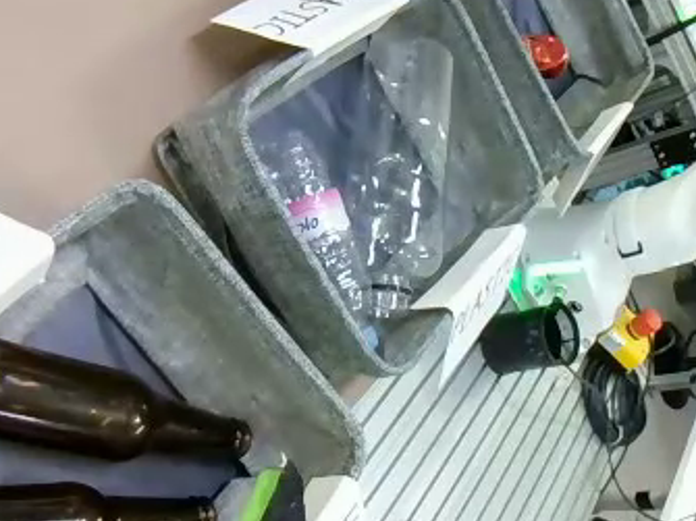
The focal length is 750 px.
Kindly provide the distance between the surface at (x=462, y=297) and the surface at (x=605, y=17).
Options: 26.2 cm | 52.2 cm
52.2 cm
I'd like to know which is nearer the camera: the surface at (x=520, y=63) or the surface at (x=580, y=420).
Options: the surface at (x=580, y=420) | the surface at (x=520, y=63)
the surface at (x=520, y=63)
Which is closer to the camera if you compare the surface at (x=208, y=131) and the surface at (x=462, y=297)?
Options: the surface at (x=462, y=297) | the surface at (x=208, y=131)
the surface at (x=208, y=131)
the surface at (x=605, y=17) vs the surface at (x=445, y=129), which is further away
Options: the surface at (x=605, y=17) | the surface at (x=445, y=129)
the surface at (x=605, y=17)
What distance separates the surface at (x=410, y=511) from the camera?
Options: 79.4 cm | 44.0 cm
79.4 cm
